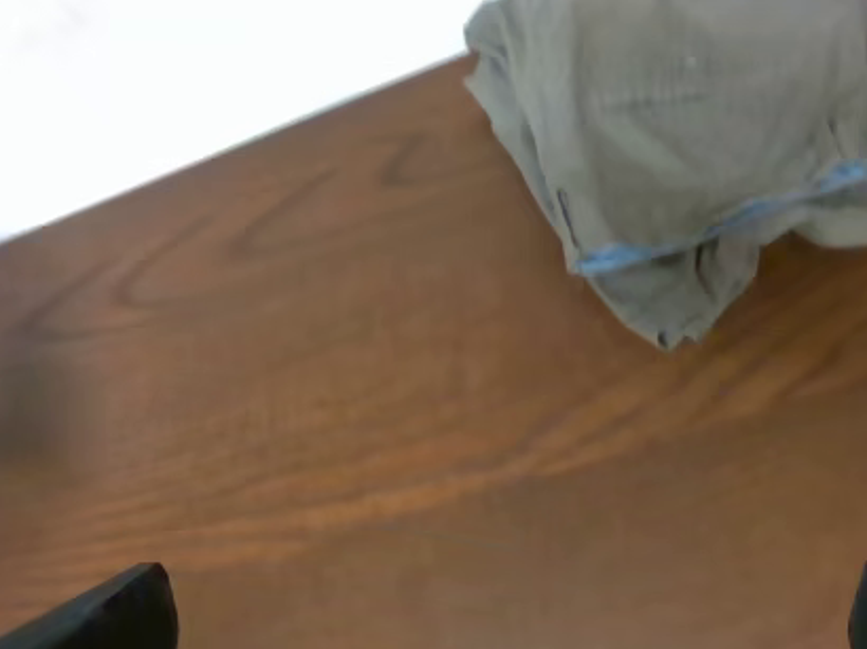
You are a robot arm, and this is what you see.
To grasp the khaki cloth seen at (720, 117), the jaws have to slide right.
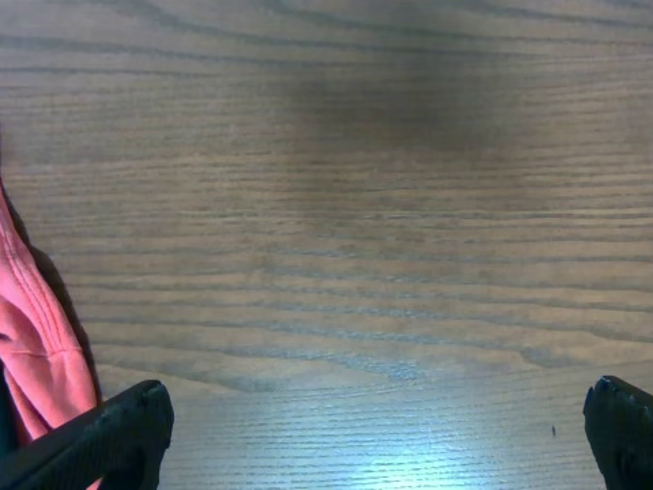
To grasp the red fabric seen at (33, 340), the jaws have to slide left.
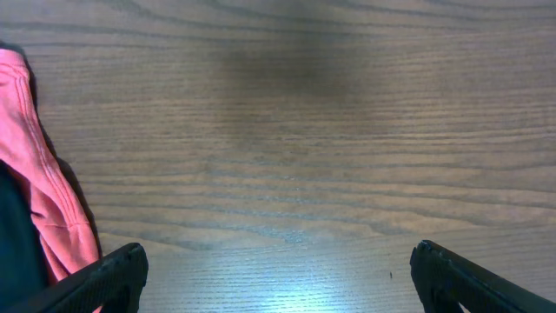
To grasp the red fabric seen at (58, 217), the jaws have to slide left.
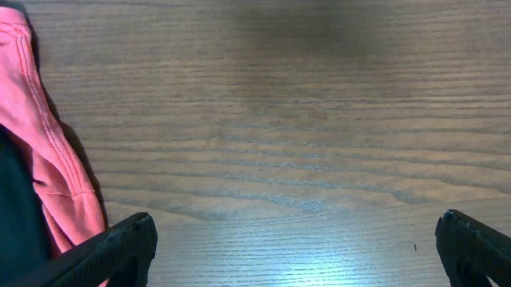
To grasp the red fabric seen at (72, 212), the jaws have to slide left.
